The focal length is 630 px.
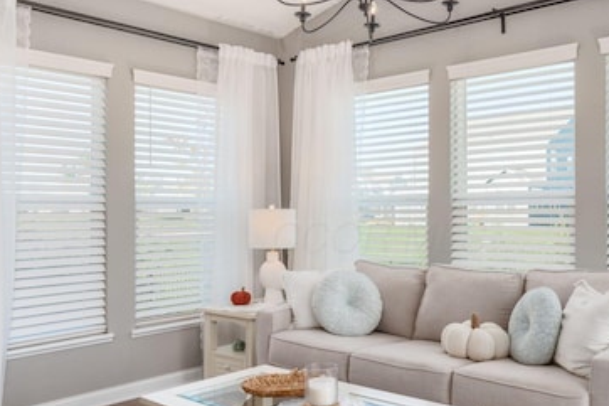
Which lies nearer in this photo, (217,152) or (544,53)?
(544,53)

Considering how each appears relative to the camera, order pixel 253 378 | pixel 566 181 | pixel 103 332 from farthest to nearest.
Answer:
pixel 103 332
pixel 566 181
pixel 253 378

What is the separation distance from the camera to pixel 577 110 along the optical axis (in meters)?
3.51

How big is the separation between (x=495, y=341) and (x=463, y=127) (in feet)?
5.34

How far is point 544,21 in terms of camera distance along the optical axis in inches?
145

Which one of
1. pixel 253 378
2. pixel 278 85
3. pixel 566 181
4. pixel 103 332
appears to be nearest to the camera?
pixel 253 378

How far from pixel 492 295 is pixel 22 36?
2974mm

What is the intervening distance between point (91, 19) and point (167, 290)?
71.5 inches

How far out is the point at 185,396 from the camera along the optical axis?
260 centimetres

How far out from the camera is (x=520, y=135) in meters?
3.79

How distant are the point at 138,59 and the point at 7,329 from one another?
189 cm

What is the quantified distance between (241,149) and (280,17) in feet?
3.41

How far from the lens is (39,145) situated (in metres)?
3.96

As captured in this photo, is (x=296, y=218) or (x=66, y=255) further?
(x=296, y=218)

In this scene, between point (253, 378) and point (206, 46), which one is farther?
point (206, 46)

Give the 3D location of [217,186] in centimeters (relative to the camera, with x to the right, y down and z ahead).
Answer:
(-62, -12, 472)

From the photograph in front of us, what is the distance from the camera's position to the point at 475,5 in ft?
13.2

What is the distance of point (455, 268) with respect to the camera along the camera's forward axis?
11.9 feet

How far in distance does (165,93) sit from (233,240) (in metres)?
1.12

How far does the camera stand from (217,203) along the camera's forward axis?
471cm

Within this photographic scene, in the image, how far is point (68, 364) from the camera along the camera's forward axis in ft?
13.3

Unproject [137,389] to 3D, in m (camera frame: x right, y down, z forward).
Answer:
(-1.11, 1.26, 4.35)

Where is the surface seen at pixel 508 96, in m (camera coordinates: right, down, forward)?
(1.27, -0.66, 3.85)
